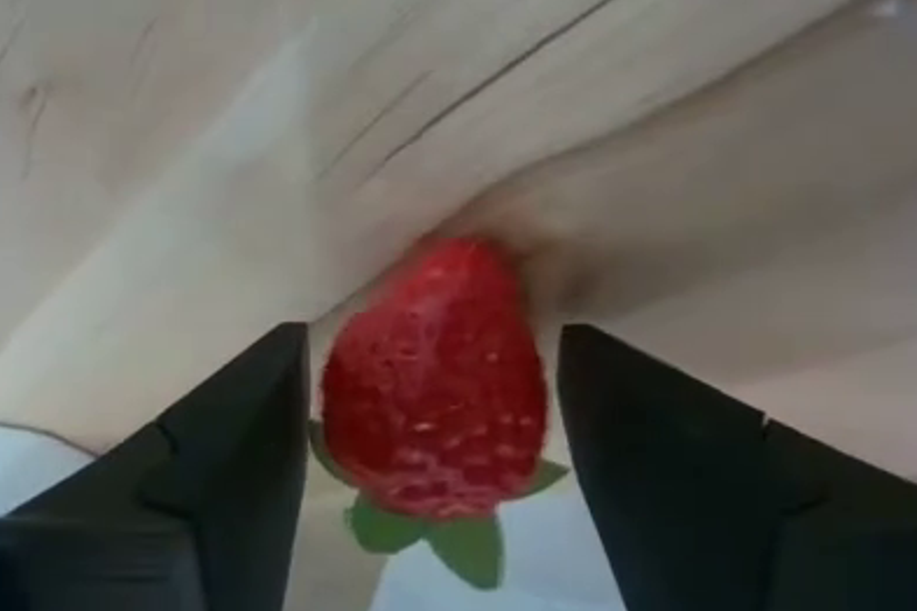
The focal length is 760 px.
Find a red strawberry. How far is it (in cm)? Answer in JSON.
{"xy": [432, 381], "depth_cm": 9.8}
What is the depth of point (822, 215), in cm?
8.7
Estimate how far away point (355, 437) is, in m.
0.102
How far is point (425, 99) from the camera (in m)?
0.085
